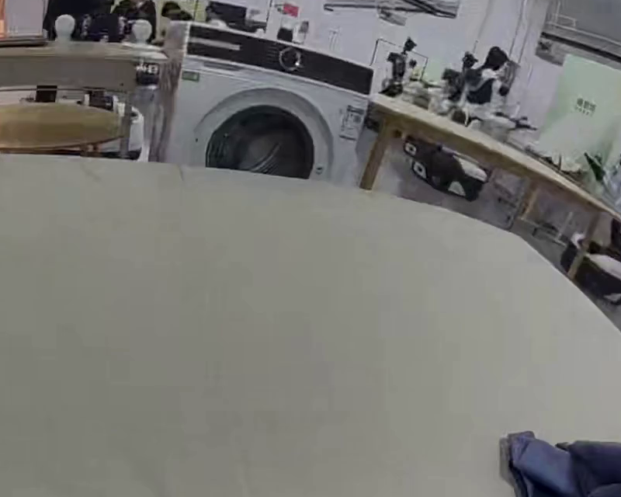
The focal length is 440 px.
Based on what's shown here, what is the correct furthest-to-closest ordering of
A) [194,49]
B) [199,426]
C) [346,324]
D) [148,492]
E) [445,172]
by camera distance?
[445,172]
[194,49]
[346,324]
[199,426]
[148,492]

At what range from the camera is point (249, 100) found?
127.2 cm

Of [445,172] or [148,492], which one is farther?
[445,172]

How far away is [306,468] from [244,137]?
3.955 ft

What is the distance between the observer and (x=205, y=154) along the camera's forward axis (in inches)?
51.79

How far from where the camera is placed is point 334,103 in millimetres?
1363

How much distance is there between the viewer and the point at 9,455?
0.206 metres

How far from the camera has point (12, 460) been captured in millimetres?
204

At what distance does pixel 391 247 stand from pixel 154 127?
3.049 feet

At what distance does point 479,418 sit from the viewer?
423 millimetres

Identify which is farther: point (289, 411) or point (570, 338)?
point (570, 338)

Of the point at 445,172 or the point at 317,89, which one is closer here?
the point at 317,89

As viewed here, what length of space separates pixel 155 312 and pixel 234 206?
34.0cm

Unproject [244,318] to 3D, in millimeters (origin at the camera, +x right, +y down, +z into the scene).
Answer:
(-65, 69, 434)

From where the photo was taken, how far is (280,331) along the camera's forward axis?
434 mm

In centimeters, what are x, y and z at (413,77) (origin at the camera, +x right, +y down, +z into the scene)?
(166.4, -263.6, 660.6)

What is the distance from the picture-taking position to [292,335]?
436 millimetres

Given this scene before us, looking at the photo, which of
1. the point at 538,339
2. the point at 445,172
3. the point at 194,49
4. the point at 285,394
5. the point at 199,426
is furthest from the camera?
the point at 445,172

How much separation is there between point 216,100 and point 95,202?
74.4cm

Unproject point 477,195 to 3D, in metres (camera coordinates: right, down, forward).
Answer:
(1.718, -0.599, 4.479)

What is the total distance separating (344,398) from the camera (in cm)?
37.6

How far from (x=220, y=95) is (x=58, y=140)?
53.0 cm

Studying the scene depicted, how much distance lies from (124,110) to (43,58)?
0.388 metres
